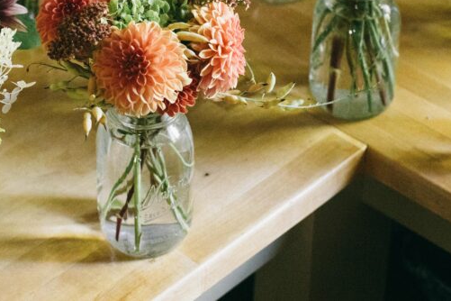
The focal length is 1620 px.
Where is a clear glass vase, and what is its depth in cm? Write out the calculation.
Pixel: (145, 183)
Opposite edges: (145, 116), (145, 257)
Apparent size = 257 - 116 = 141 px
Physical size ≈ 14.4 cm
Depth = focal length · physical size / apparent size = 1620 · 14.4 / 141 = 165.4 cm
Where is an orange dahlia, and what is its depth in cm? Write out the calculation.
Pixel: (140, 68)
Opposite edges: (100, 90), (183, 46)
Apparent size = √((183 - 100)² + (90 - 46)²) = 94 px
Physical size ≈ 8.7 cm
Depth = focal length · physical size / apparent size = 1620 · 8.7 / 94 = 149.9 cm
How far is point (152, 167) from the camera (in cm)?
164.8
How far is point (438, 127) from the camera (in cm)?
186.6
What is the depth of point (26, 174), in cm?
180.4
